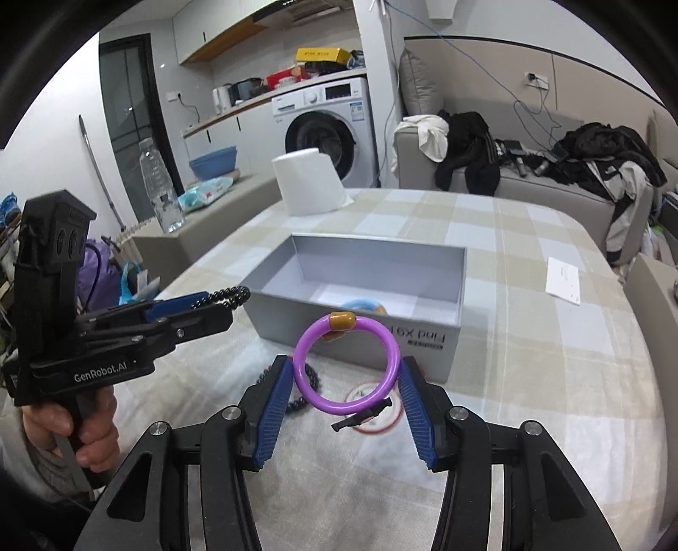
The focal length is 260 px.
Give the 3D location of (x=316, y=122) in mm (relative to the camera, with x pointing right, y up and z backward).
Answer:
(-166, 950, -1212)

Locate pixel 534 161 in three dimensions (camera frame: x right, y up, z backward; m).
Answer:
(0.867, 0.616, -0.860)

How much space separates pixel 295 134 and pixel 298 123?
73mm

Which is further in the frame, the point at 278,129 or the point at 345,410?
the point at 278,129

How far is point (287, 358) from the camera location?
112 mm

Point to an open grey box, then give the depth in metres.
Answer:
[428,339], 0.158 metres

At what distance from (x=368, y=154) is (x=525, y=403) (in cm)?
141.5

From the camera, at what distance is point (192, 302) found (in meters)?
0.182

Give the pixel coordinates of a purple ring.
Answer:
(345, 365)

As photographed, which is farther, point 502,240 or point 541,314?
point 502,240

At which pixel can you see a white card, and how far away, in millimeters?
(564, 280), 242 millimeters

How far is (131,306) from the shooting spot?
155 mm

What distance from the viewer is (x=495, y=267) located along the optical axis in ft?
0.930

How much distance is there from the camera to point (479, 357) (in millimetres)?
195

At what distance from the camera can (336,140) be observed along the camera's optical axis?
129.9 cm

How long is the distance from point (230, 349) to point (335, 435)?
0.469 feet

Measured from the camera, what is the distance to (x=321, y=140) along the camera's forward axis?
1.349 m

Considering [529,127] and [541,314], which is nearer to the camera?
[541,314]

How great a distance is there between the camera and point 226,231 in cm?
52.4

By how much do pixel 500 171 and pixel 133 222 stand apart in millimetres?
1930
